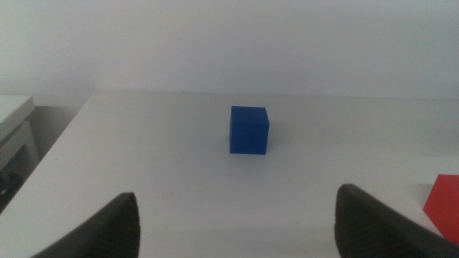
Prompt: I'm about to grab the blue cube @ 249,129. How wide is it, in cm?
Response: 5.2 cm wide.

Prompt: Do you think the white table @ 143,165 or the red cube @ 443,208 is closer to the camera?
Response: It looks like the red cube is nearer.

